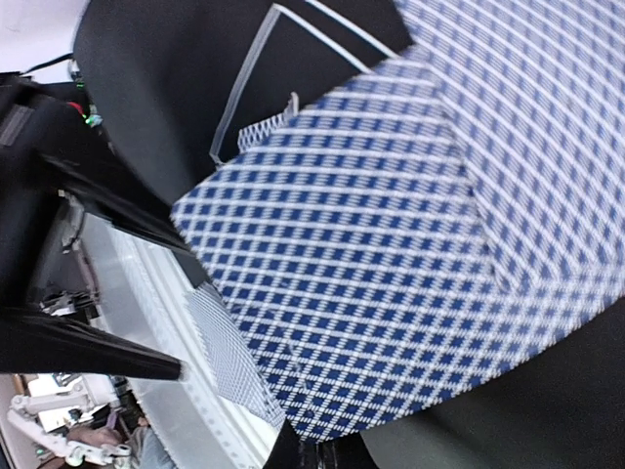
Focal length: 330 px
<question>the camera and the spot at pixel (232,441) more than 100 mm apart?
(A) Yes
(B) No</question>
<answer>A</answer>
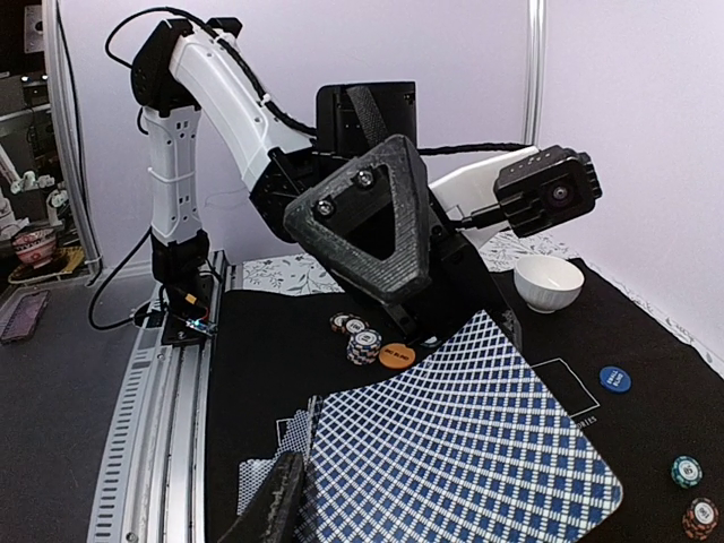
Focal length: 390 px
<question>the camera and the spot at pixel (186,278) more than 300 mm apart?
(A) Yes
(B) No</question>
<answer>A</answer>
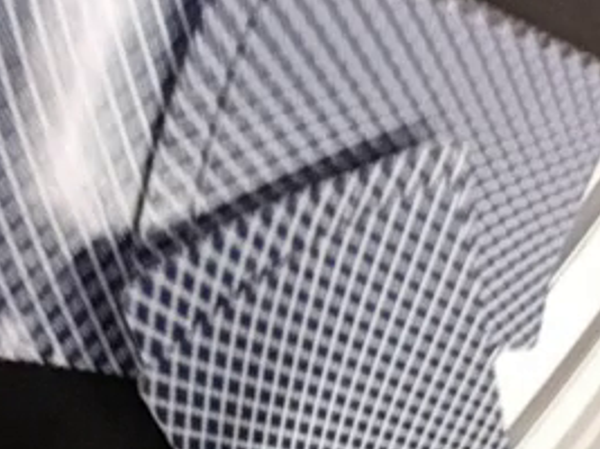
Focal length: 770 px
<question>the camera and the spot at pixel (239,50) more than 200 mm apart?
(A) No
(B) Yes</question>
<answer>A</answer>
